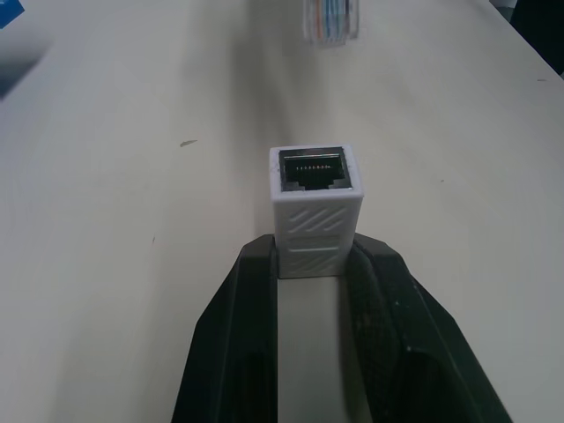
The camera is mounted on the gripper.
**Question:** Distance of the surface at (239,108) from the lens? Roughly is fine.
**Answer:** 0.15 m

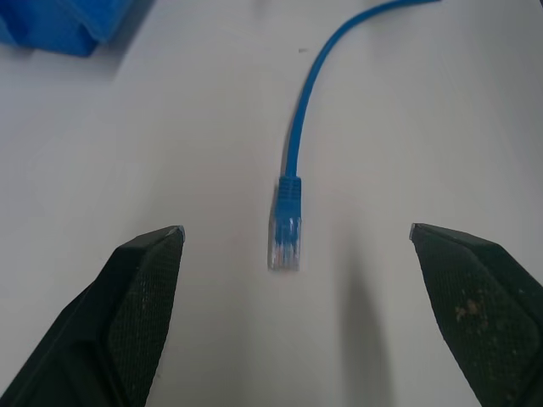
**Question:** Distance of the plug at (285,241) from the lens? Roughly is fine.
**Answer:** 0.14 m

